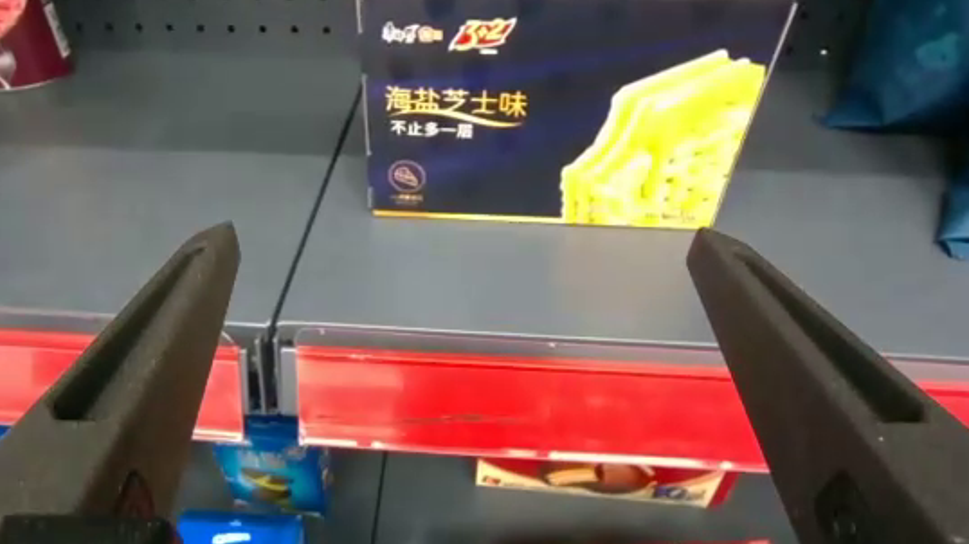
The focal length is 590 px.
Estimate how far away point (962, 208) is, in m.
0.285
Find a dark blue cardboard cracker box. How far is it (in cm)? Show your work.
Location: (566, 83)
Endpoints: (365, 91), (755, 103)
Size in pixels = sqrt((755 - 365)^2 + (103 - 91)^2) = 390 px
Real size: about 16.7 cm
Depth = focal length * real size / size in pixels = 590 * 16.7 / 390 = 25.3 cm
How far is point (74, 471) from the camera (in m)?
0.067
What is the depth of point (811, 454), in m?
0.083
